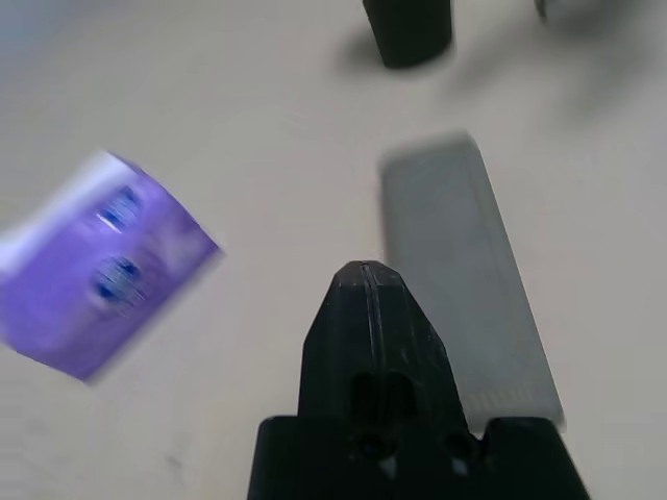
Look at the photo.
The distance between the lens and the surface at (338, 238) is 0.255 meters.
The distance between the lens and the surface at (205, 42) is 0.554 meters.
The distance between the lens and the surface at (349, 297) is 0.095 meters.
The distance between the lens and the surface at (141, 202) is 0.240 meters.
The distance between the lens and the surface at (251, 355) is 0.225 meters.
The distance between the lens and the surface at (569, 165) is 0.228 meters.
